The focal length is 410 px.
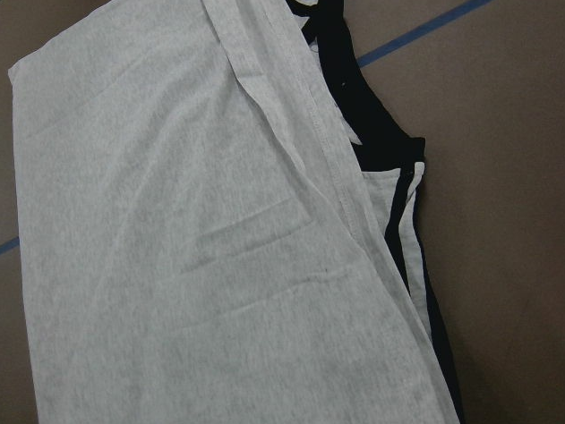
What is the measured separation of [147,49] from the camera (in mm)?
437

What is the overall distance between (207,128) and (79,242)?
0.161 metres

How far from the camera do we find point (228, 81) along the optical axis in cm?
38.2

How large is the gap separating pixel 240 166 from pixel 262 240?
70 mm

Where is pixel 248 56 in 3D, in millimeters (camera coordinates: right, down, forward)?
(-31, -144, 382)

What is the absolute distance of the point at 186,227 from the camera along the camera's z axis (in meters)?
0.347

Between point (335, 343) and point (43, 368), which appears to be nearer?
point (335, 343)

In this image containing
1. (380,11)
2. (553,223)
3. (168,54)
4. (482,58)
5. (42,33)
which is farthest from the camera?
(42,33)

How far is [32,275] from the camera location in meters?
0.394

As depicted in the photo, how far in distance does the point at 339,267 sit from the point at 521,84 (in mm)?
178

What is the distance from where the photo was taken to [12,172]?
45.6 centimetres

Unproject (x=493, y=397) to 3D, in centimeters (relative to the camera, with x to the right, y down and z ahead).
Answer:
(12.1, 10.6, 23.5)

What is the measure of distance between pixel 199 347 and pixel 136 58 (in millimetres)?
309

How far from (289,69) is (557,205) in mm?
230

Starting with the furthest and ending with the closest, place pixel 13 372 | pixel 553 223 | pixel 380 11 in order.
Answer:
pixel 13 372, pixel 380 11, pixel 553 223

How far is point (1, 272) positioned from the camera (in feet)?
1.354

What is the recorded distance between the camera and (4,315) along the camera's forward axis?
39.3 centimetres

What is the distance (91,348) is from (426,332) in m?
0.266

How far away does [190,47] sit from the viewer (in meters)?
0.414

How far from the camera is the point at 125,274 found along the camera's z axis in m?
0.356

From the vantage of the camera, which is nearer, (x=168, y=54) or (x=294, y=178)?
(x=294, y=178)

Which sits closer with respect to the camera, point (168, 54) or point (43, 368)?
point (43, 368)

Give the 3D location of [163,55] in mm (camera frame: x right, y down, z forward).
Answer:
(-122, -161, 425)
